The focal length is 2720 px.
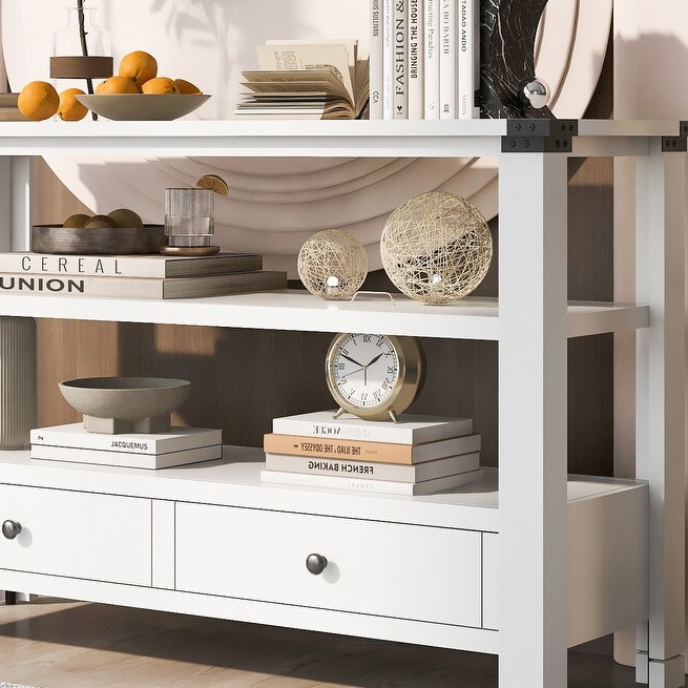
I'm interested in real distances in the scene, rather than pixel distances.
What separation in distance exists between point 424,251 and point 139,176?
124 centimetres

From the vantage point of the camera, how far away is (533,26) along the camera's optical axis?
13.5 ft

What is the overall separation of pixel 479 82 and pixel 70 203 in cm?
160

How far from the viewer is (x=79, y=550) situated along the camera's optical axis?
4.52 meters

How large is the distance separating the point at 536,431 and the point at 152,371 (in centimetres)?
174

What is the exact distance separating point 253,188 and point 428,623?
4.27 ft

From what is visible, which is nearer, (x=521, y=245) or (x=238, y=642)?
(x=521, y=245)

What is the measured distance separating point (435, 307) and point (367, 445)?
0.24 m

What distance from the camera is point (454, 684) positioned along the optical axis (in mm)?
4373

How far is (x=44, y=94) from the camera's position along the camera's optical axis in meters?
4.69

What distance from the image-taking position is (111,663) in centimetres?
453

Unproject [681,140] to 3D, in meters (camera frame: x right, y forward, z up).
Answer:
(0.53, 4.29, 0.32)

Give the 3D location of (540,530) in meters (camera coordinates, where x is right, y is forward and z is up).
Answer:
(0.27, 3.81, -0.26)

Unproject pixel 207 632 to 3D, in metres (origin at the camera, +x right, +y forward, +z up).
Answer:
(-0.25, 4.88, -0.52)

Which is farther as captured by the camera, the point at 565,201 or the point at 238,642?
the point at 238,642

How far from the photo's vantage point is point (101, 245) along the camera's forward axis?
4737mm

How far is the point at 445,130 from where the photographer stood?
389 centimetres

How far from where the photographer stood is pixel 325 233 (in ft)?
14.6

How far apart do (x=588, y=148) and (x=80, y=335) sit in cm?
182

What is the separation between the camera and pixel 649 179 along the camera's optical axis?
14.1ft
